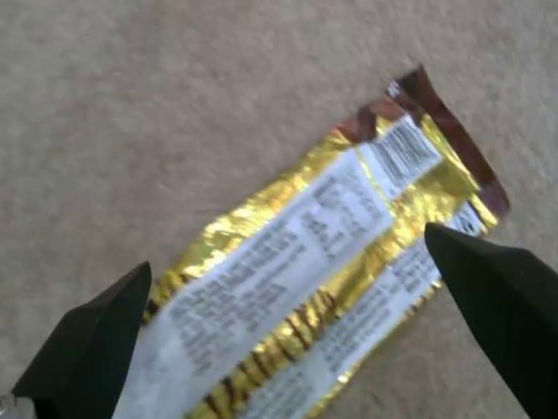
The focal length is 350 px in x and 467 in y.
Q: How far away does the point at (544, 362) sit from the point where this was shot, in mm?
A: 80
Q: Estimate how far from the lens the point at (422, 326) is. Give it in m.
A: 0.149
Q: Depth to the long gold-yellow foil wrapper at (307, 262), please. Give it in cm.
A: 14.3
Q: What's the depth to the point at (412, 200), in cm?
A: 15.9
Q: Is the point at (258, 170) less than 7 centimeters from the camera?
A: no
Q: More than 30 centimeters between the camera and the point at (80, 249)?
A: no
